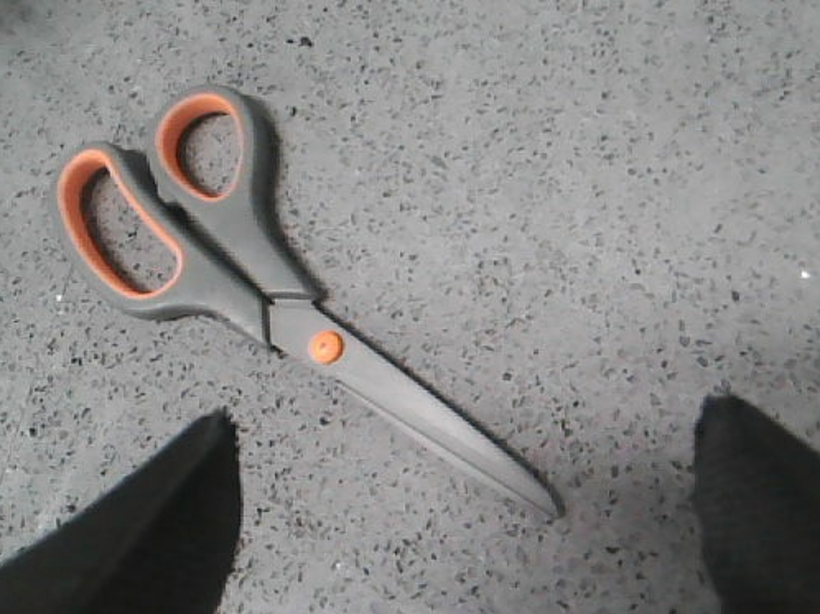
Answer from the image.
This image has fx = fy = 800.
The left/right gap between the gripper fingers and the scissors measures 7.2 centimeters to the left.
